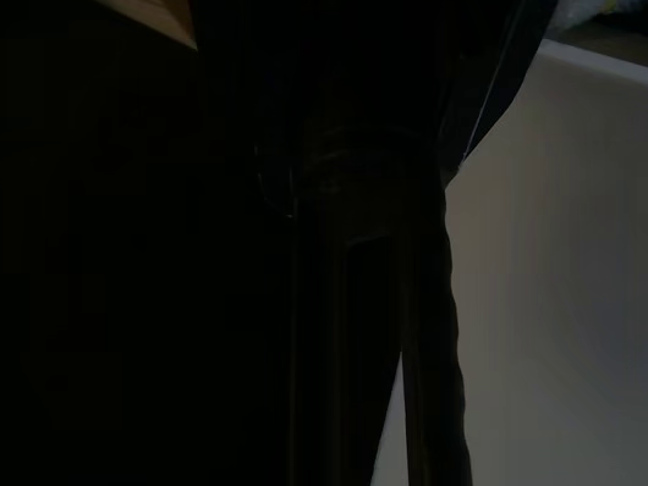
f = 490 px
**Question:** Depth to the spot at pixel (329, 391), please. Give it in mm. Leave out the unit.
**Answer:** 61

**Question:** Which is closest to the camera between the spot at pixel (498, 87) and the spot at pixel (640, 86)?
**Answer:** spot at pixel (498, 87)

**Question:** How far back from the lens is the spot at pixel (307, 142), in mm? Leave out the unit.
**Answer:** 71

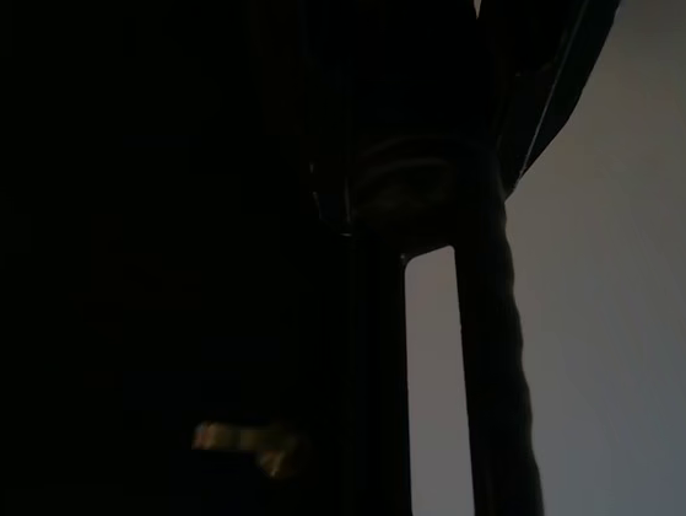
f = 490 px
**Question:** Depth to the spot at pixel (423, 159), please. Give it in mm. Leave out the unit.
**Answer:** 67

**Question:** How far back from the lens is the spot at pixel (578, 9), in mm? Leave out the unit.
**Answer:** 60

